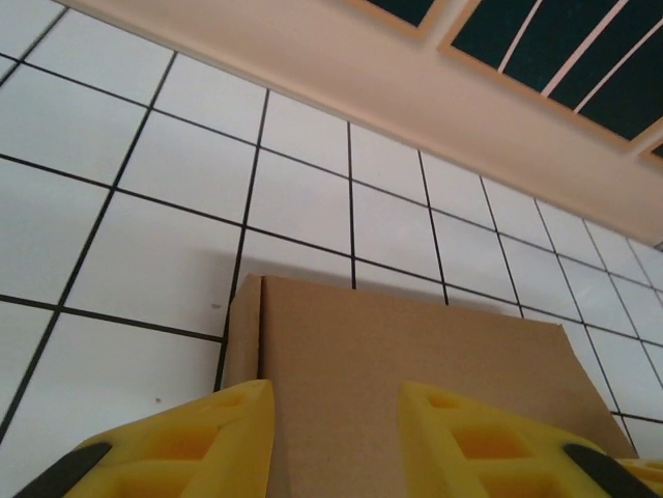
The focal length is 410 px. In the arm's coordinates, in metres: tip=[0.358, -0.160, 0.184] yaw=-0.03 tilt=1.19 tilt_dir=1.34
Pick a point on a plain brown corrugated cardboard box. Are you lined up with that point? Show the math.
Plain brown corrugated cardboard box: at (337, 350)
Where the gripper would land if lowered straight down: below the picture
Offset right in the picture ≈ 0.061 m
Offset up in the picture ≈ 0.075 m
Picture right, in the arm's axes = (cos(yaw), sin(yaw)) = (cos(-0.03), sin(-0.03)) = (1.000, -0.030)
Picture up, in the arm's axes = (-sin(yaw), cos(yaw)) = (0.030, 1.000)
Move = offset right × picture right + offset up × picture up = 0.061 × (1.000, -0.030) + 0.075 × (0.030, 1.000) = (0.063, 0.073) m
Goal = tip + move = (0.358, -0.160) + (0.063, 0.073) = (0.421, -0.087) m
Distance to move = √(0.063² + 0.073²) = 0.096 m
Lined up (within 0.02 m)? 0.096 ≥ 0.02, so no
